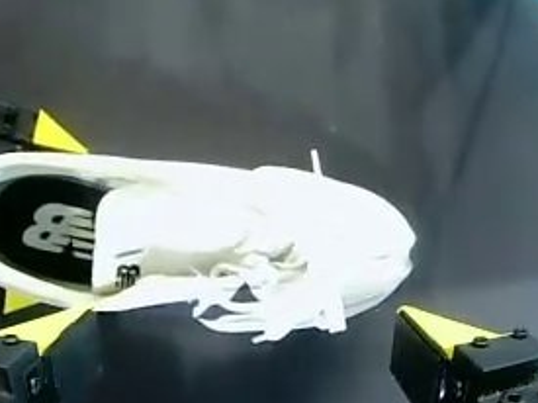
Sweeping your eyes across this photo in one direction, from which side, right or left, should you start so that the shoe at pixel x=272, y=251 is seen before the soft tongue at pixel x=155, y=229? Return JSON.
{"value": "right"}
Should a planner that only sees the left half of the picture be able to grasp the insole at pixel x=44, y=212? Return JSON.
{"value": "yes"}
Which way, right or left in the camera's view, would the soft tongue at pixel x=155, y=229 move if kicked on the side turned toward the shoe at pixel x=272, y=251? Return JSON.
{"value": "left"}
